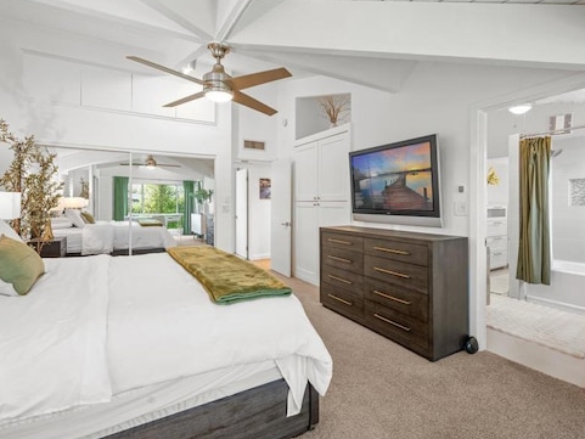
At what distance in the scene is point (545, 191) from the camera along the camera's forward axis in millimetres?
3600

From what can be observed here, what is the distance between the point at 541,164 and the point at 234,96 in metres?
3.56

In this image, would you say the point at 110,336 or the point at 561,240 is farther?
the point at 561,240

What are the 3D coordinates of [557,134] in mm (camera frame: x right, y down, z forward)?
(2997, -963, 3452)

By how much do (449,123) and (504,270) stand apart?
3536mm

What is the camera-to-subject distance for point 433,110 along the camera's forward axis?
10.1ft

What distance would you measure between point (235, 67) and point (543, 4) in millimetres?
4105

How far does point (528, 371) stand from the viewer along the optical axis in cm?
242

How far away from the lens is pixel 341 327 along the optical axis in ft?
10.9

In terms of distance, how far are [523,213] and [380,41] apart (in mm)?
3062

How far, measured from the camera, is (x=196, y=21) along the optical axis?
207cm

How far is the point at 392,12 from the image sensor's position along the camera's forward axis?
2.06m

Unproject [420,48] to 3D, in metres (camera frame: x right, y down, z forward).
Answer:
(0.84, -1.13, 2.04)

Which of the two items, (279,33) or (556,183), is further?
(556,183)

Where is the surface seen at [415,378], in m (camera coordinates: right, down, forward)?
(0.89, 1.14, 2.36)

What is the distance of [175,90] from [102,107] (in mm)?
1006

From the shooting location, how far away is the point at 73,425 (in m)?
1.35

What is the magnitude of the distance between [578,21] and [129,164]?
4962 millimetres

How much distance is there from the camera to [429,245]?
8.32ft

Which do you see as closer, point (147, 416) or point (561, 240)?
point (147, 416)

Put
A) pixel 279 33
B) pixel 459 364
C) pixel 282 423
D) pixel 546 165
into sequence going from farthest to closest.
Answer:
pixel 546 165 > pixel 459 364 > pixel 279 33 > pixel 282 423

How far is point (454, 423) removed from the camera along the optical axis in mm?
1880

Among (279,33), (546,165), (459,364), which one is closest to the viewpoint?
(279,33)
